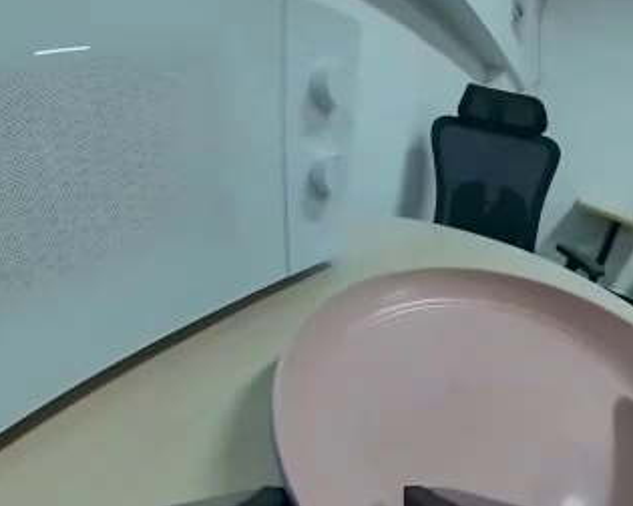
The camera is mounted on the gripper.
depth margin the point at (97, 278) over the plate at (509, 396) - 0.033 m
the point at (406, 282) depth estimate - 0.181 m
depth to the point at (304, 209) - 0.282 m
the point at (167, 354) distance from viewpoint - 0.211 m
